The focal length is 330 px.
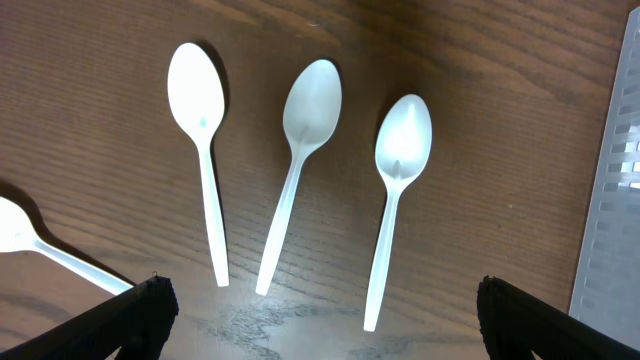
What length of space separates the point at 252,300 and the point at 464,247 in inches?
6.23

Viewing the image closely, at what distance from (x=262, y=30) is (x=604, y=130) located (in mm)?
260

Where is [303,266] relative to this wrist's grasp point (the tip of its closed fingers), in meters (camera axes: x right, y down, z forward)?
(-0.013, 0.028, 0.138)

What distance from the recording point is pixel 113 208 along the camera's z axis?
9.09 inches

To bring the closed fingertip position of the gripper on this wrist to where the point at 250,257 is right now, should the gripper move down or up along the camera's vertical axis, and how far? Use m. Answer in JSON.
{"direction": "down", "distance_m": 0.021}

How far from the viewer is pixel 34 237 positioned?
0.744 ft

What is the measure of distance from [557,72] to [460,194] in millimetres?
115

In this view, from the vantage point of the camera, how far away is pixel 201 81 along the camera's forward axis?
22.1 centimetres

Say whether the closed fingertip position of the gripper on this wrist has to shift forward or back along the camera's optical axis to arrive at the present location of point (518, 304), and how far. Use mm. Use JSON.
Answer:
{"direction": "back", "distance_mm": 19}

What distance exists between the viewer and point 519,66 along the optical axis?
9.25 inches

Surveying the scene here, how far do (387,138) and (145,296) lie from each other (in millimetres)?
179

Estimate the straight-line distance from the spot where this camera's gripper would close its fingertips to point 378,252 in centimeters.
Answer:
14.6

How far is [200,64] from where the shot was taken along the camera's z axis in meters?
0.220

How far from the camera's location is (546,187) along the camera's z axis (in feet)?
0.774

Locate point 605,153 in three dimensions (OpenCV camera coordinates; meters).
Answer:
(0.205, -0.020, 0.232)

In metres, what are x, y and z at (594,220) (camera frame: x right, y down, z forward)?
(0.195, 0.029, 0.231)

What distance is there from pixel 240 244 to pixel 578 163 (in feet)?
0.833

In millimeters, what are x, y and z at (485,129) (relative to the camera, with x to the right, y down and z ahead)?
(118, -37, 235)

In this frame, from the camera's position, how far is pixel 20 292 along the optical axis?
230 millimetres

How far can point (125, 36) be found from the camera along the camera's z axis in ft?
0.754

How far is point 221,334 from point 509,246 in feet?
0.719

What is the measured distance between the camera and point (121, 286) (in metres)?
0.231
